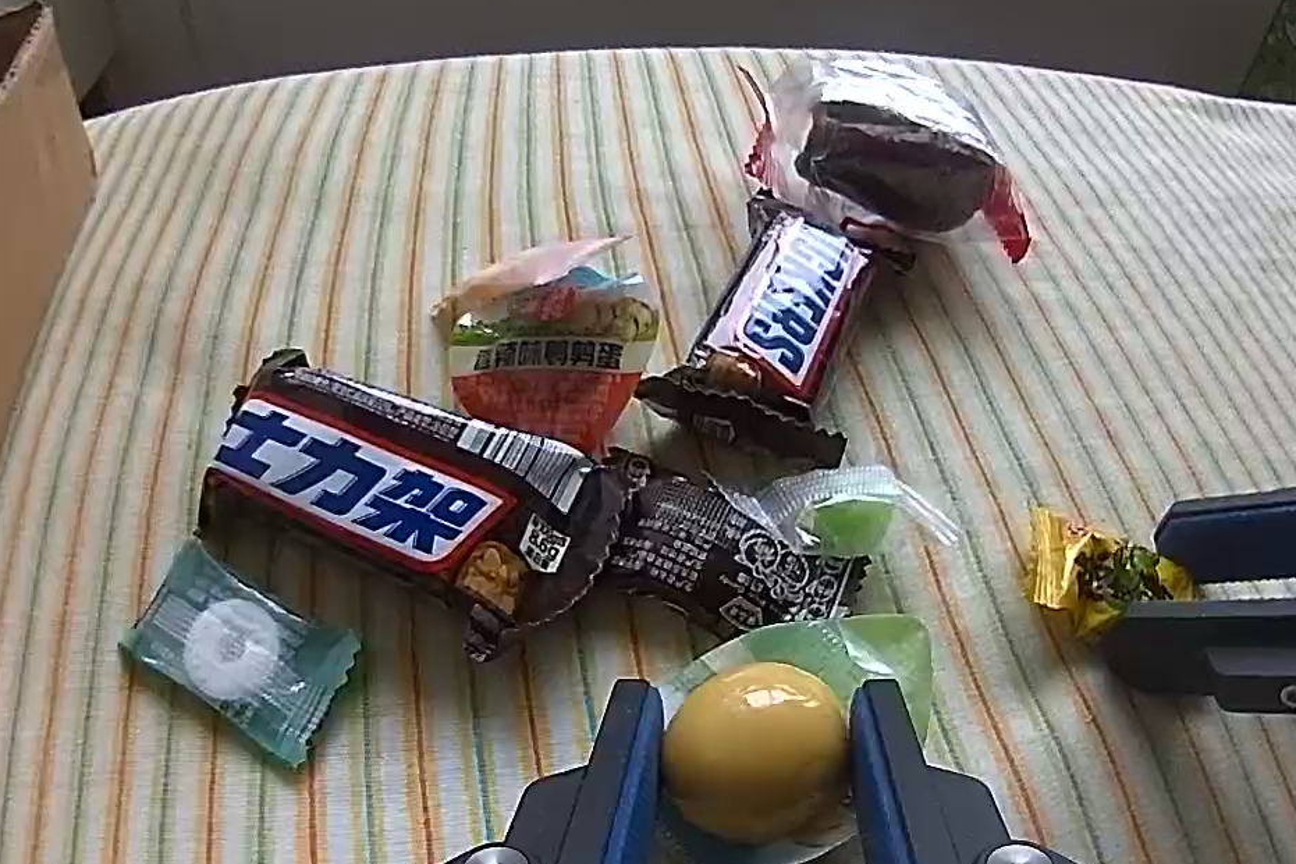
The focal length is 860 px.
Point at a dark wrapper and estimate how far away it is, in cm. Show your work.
Pixel: (717, 557)
Endpoints: (689, 620), (742, 507)
Span in pixels = √((742 − 689)² + (620 − 507)²) = 125 px
True span ≈ 2.1 cm
Distance = focal length × true span ÷ span in pixels = 860 × 2.1 ÷ 125 = 14.4 cm
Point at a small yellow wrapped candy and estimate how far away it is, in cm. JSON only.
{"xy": [1092, 575], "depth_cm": 14.8}
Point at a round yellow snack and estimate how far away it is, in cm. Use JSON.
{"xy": [751, 752], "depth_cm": 11.1}
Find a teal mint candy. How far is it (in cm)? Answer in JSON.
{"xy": [237, 644], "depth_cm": 12.3}
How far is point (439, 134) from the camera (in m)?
0.216
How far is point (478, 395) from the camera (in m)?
0.154
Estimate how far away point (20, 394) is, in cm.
14.6
